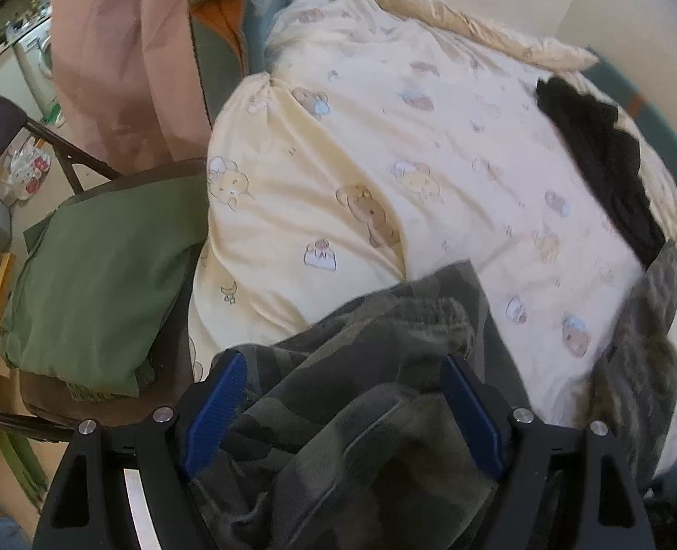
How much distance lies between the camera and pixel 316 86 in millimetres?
305

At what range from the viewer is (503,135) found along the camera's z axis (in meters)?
0.370

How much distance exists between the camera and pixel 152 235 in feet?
0.787

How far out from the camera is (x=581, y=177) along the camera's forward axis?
0.366 meters

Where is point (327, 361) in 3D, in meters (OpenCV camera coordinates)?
(-0.006, 0.043, 0.140)

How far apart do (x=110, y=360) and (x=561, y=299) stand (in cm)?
44.0

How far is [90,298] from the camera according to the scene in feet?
0.626

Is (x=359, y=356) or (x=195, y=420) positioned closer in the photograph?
(x=195, y=420)

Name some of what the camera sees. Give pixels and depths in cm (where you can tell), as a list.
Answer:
- green cushion [101,296]: 19.4 cm
- pink curtain [117,67]
- cream bed cover [388,138]: 30.8 cm
- black garment [598,161]

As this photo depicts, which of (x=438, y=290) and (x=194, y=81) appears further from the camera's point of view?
(x=194, y=81)

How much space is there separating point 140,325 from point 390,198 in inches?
10.04

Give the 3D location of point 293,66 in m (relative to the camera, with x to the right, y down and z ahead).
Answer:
(-0.059, -0.270, 0.306)

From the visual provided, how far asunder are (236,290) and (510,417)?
210mm

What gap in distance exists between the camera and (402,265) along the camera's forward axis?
9.87 inches

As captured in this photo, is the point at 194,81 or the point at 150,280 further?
the point at 194,81

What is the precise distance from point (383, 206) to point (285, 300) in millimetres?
128

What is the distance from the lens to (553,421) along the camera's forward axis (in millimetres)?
196

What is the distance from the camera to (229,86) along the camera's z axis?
0.292 m
